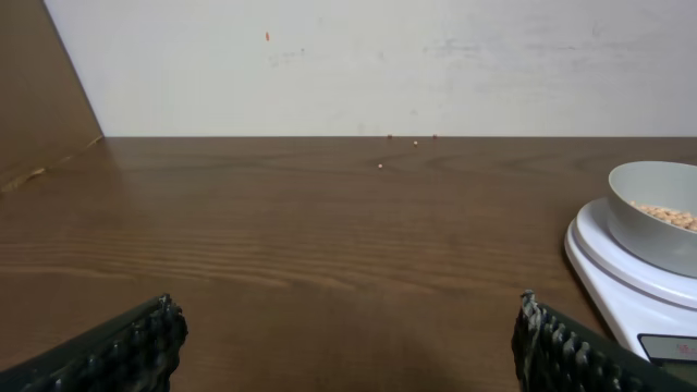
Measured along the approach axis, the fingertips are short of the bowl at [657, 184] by 8.9 inches.
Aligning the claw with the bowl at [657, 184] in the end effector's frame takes 11.2 inches to the right and 2.4 inches down.
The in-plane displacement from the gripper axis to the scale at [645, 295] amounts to 8.9 inches to the right and 4.5 inches down.
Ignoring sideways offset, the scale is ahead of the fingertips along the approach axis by 5.5 inches.
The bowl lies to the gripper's right.
